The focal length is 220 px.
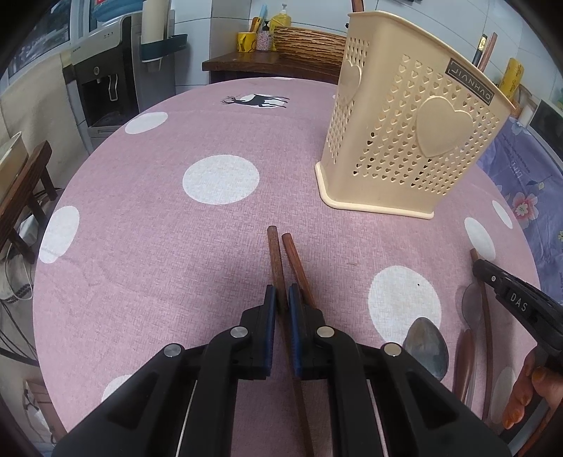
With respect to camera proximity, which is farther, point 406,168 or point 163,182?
point 163,182

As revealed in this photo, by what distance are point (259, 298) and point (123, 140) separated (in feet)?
0.910

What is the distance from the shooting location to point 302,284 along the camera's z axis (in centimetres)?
13.5

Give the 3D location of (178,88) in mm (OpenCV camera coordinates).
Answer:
(-444, -631, 685)

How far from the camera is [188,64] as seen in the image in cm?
59.3

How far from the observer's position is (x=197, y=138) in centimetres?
22.2

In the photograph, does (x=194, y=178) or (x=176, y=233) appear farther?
(x=194, y=178)

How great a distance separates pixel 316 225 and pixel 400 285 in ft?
0.272

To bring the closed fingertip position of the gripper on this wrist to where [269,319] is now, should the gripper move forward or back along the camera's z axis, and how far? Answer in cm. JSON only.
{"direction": "back", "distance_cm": 4.3}

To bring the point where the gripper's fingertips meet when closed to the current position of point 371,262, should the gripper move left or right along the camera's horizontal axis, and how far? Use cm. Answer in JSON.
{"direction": "right", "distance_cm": 6.9}

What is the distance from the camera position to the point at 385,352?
6.3 centimetres

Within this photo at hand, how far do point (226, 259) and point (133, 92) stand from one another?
2.446 ft

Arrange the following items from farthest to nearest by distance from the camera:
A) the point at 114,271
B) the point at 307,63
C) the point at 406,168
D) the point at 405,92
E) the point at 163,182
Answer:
the point at 307,63, the point at 163,182, the point at 406,168, the point at 114,271, the point at 405,92

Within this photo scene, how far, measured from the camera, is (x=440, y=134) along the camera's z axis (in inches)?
4.33

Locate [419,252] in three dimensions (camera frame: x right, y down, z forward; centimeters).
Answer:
(12.5, 1.5, 16.7)

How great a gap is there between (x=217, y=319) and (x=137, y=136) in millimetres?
264

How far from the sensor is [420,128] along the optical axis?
110 millimetres

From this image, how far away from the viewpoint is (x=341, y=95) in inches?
5.23

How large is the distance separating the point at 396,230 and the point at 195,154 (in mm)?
214

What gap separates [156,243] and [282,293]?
0.099 metres

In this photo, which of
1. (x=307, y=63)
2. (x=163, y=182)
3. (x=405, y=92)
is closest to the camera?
(x=405, y=92)

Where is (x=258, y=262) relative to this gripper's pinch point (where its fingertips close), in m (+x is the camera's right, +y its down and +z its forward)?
(-0.016, -0.017, 0.014)

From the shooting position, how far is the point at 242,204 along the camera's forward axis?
17.2cm

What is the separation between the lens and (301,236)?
161mm

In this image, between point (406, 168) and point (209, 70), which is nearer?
point (406, 168)

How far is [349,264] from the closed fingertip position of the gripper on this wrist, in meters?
0.056

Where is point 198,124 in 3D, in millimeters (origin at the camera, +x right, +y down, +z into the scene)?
(-110, -147, 243)
